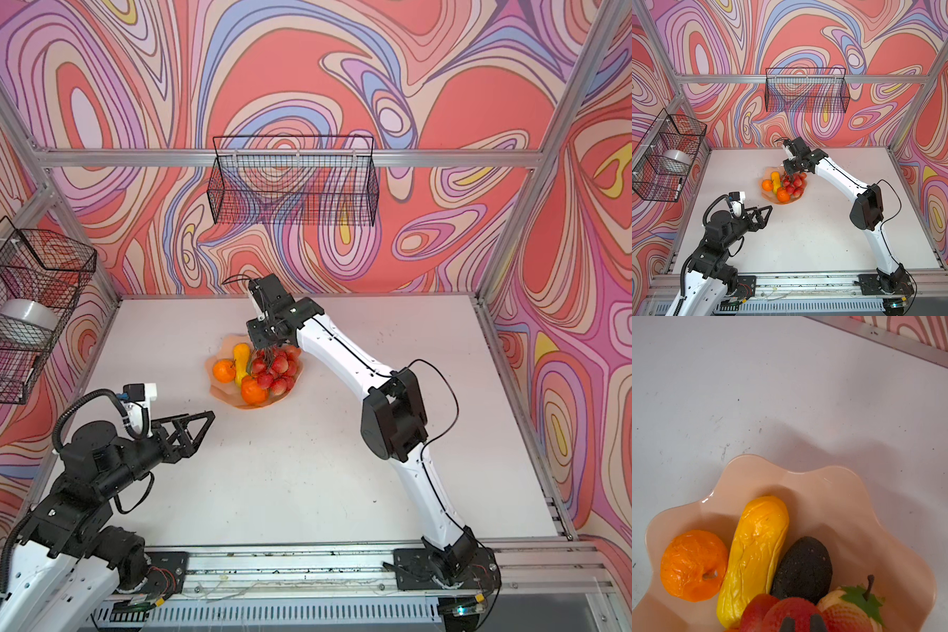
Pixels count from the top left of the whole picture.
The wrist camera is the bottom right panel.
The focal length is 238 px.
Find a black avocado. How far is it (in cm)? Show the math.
Position in the image: (803, 569)
Edges: (779, 563), (831, 578)
Size in pixels = sqrt((831 - 779)^2 + (578 - 563)^2) = 54 px
Physical size: about 4.9 cm
Depth = focal length * physical size / size in pixels = 238 * 4.9 / 54 = 21.6 cm
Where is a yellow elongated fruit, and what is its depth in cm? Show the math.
Position in the image: (753, 558)
Edges: (729, 556), (774, 569)
Size in pixels = sqrt((774 - 729)^2 + (569 - 556)^2) = 47 px
Physical size: about 4.1 cm
Depth = focal length * physical size / size in pixels = 238 * 4.1 / 47 = 20.8 cm
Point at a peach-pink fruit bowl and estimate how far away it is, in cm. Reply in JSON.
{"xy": [822, 491], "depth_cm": 22.3}
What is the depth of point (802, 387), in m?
0.303
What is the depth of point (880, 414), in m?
0.280
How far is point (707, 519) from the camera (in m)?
0.246
